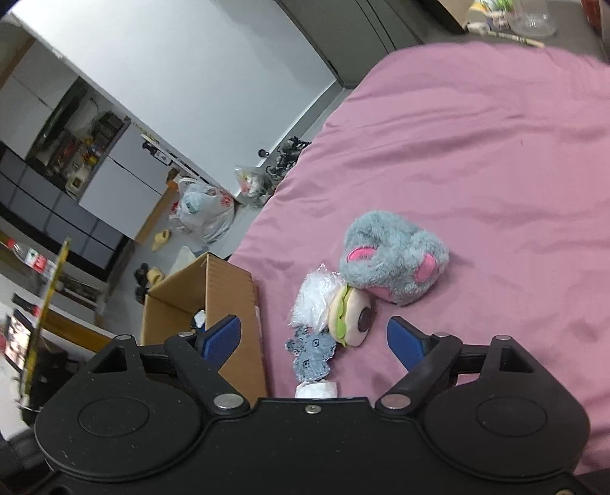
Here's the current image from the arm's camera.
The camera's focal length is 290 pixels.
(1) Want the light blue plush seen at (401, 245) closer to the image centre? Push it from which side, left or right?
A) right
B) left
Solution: A) right
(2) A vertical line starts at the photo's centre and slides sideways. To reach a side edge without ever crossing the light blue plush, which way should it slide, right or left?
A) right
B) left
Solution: B) left
